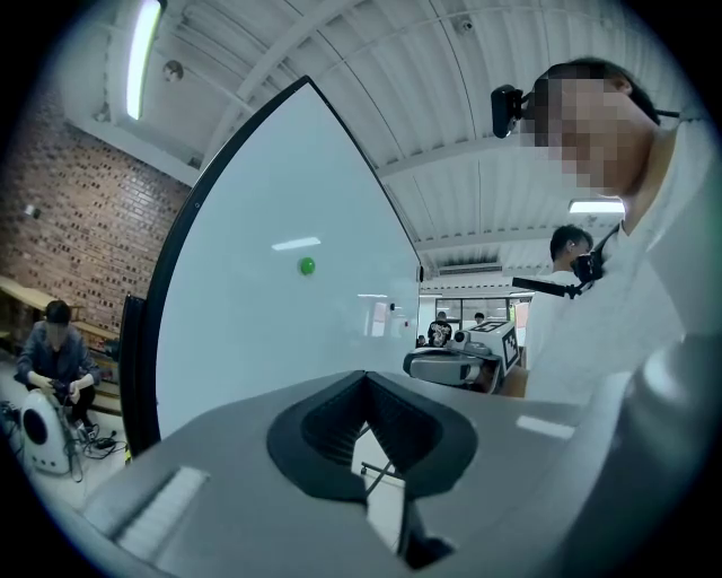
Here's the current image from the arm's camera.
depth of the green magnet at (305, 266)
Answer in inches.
It's 11.6 in away.
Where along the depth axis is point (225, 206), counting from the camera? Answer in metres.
The camera is 0.170 m from point (225, 206).
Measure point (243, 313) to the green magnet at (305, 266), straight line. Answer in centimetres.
I get 13.4 cm.
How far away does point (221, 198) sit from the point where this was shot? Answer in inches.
Maybe 6.5 in.
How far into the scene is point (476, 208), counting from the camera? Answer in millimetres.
That's 2426 mm.
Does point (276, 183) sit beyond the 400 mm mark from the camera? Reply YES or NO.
NO
